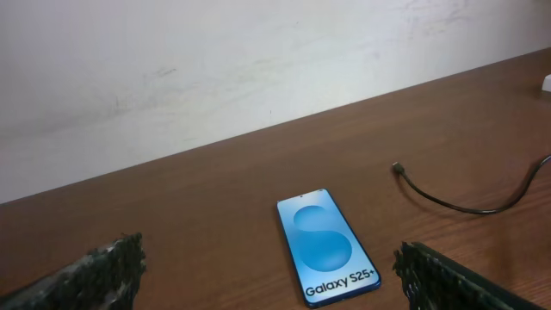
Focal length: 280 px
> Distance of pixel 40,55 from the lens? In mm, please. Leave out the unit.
479
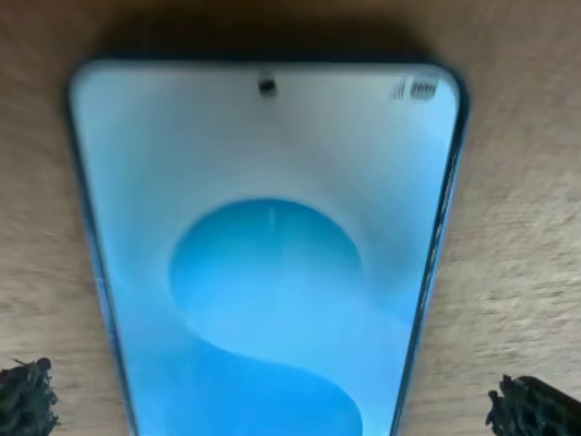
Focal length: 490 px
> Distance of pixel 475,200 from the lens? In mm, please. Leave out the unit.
113
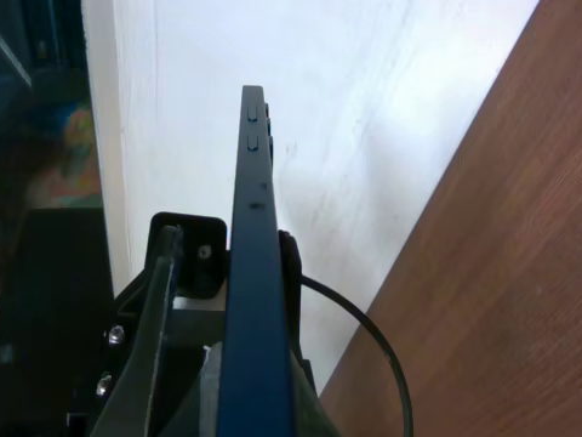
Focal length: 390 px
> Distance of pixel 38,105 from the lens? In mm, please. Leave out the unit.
2855
